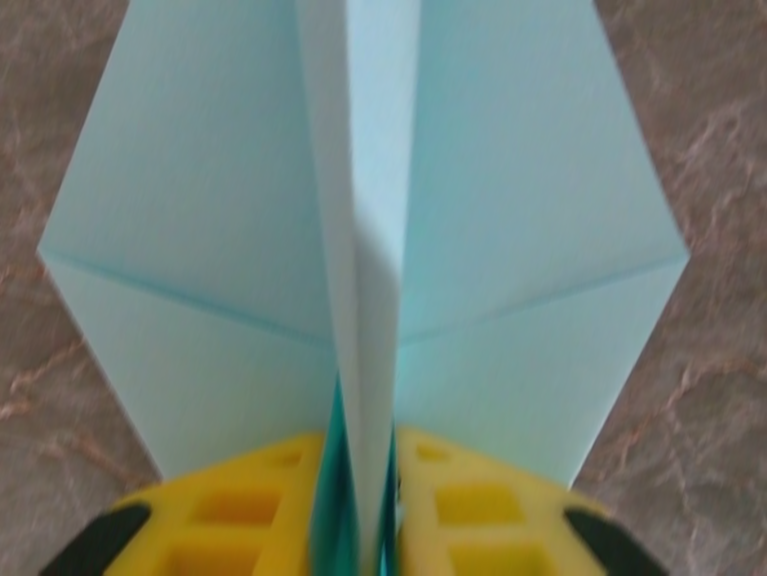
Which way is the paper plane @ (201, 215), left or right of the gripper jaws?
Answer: Left.
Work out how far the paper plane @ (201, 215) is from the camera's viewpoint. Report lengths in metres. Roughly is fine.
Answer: 0.09 m.
